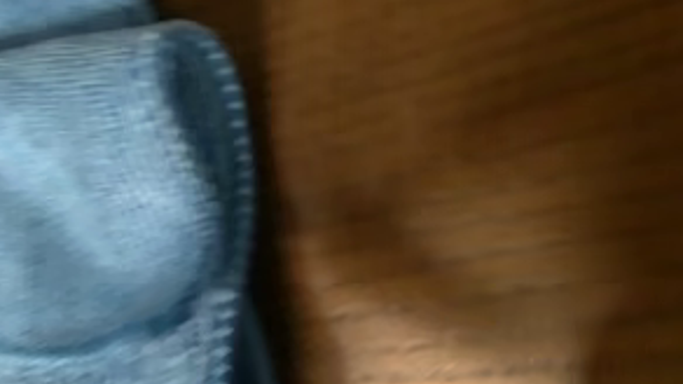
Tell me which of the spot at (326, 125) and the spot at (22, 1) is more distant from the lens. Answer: The spot at (22, 1)
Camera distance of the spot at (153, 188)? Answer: 0.118 m
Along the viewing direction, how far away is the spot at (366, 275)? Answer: 0.123 m
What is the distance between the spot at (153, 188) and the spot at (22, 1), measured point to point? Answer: 0.059 m
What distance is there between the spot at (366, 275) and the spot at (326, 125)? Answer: 0.025 m
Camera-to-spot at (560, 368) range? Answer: 0.110 m
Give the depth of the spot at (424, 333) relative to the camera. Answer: 0.119 m
